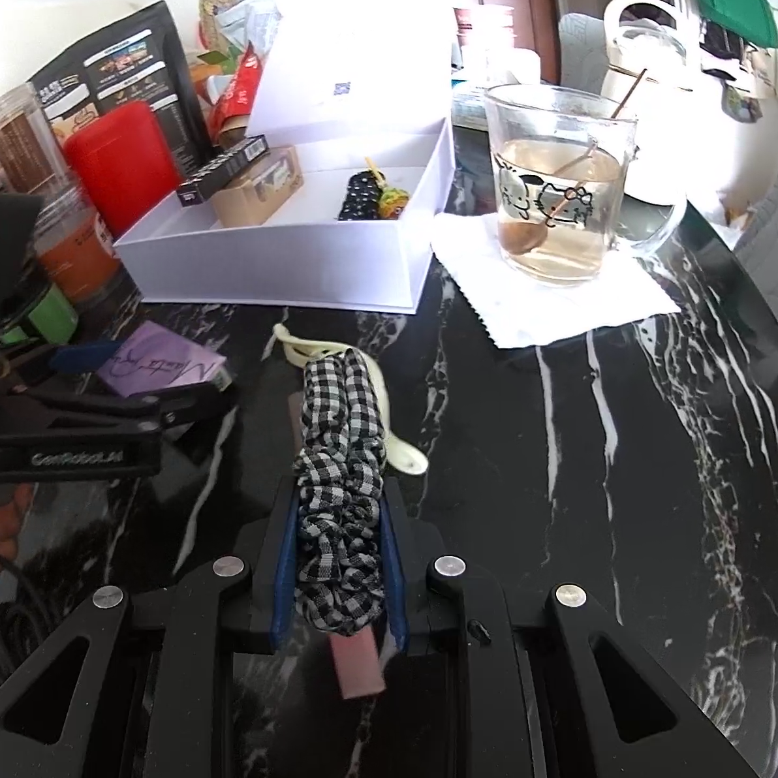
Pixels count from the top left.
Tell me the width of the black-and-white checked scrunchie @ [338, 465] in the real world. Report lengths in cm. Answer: I'd estimate 2.3 cm.
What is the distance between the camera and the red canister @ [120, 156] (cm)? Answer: About 29.3 cm.
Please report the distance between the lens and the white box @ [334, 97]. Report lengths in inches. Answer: 13.4 in, roughly.
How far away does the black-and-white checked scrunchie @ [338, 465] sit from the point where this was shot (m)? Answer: It's 0.112 m away.
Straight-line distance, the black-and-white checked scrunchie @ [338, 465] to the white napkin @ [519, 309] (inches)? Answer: Looks like 5.9 in.
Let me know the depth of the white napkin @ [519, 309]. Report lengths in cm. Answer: Somewhere near 20.5 cm.
